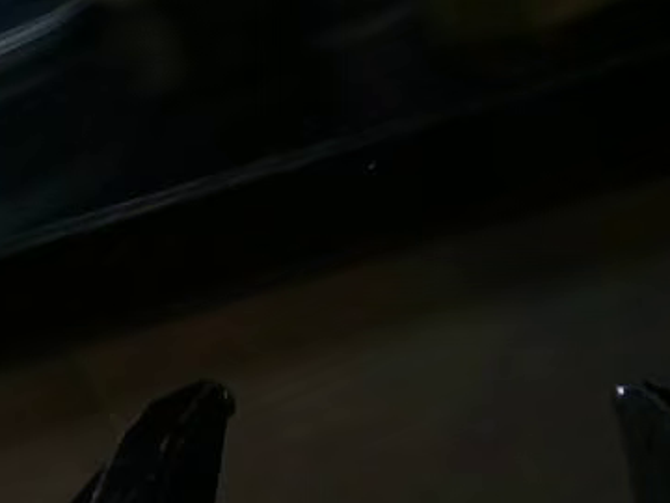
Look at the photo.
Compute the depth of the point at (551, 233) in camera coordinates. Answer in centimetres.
Estimated at 33.6 cm.
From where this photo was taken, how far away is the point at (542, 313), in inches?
About 14.1 in.
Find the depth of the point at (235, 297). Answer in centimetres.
Its depth is about 33.7 cm.
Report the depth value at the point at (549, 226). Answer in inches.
13.2 in, roughly.
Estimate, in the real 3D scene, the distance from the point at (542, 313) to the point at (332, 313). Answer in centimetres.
Just about 10.1 cm.
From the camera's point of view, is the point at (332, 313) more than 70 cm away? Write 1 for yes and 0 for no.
0
